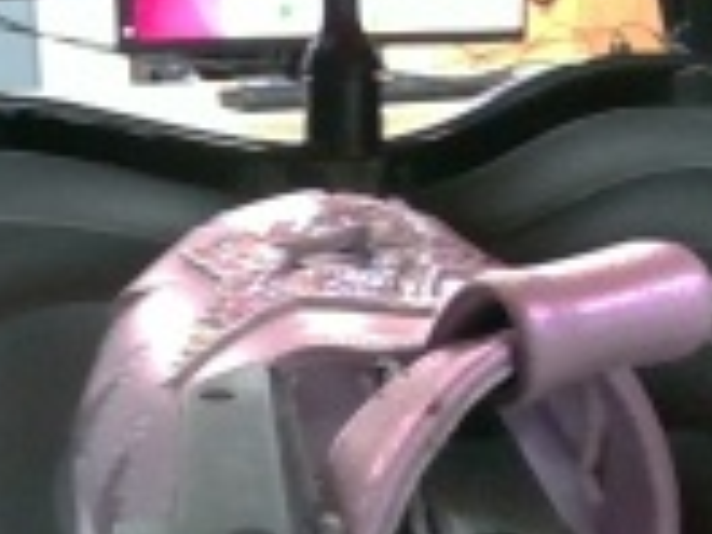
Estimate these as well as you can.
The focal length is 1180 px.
* **pixel (504, 525) compared to pixel (159, 180), nearer:** Pixel (504, 525).
* **pixel (169, 83) depth from viewpoint:** 173.3 centimetres.
* **pixel (676, 191) camera distance:** 27.1 centimetres.
